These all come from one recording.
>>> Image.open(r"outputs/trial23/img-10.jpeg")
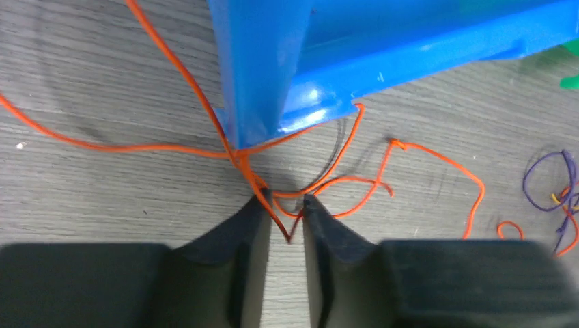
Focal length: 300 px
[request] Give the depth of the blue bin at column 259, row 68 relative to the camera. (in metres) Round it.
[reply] 0.05 metres from the camera.
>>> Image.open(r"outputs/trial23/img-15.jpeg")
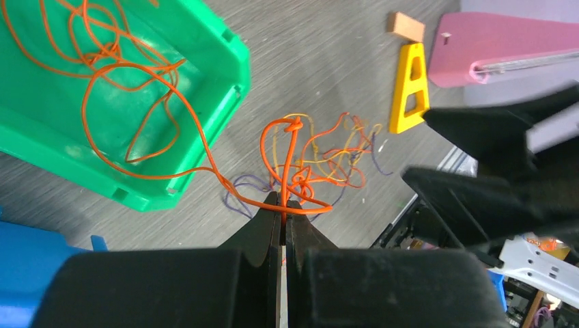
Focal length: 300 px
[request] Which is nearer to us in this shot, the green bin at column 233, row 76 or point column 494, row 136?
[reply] I'd say the green bin at column 233, row 76.
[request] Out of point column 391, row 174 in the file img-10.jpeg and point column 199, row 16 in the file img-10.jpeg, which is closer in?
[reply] Going with point column 199, row 16 in the file img-10.jpeg.
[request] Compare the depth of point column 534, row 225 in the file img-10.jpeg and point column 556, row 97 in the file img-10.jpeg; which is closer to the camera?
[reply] point column 556, row 97 in the file img-10.jpeg
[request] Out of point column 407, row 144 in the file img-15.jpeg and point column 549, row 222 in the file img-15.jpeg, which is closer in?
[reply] Point column 549, row 222 in the file img-15.jpeg sits closer.
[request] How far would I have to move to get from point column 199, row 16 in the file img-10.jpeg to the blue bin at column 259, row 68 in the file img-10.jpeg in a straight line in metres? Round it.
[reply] Best guess: 0.09 metres.
